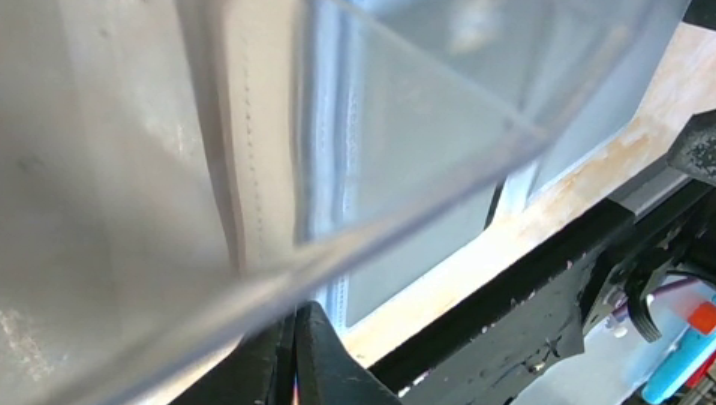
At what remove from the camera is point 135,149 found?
0.095 meters

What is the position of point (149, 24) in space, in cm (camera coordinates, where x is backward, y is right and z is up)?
(-8.4, -2.8, 2.4)

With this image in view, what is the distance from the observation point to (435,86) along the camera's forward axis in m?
0.139

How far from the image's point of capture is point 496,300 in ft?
0.915

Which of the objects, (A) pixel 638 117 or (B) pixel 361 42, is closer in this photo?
(B) pixel 361 42

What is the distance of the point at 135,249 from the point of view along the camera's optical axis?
10.7 cm

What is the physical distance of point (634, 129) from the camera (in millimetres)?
246

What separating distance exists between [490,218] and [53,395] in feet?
0.446

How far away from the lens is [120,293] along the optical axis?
0.362 feet

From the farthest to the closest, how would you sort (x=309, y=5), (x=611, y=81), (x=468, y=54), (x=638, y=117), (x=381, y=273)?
(x=638, y=117) > (x=611, y=81) > (x=381, y=273) > (x=468, y=54) > (x=309, y=5)

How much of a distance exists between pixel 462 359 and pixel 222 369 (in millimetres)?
198

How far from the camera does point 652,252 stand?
353mm

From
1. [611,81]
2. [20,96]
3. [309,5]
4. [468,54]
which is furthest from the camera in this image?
[611,81]

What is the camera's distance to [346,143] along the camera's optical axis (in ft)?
0.424

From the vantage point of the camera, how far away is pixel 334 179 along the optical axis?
134 mm

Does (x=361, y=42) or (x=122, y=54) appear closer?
(x=122, y=54)

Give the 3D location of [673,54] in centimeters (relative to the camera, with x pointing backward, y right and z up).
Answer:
(-22.6, 10.3, 4.8)

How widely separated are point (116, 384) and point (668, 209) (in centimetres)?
30.0

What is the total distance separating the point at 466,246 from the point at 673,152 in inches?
2.78

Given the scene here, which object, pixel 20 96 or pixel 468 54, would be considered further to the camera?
pixel 468 54

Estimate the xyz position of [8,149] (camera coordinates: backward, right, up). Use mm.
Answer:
(-81, -46, 7)

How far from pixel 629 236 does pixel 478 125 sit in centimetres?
19.8

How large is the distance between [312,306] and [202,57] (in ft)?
0.213
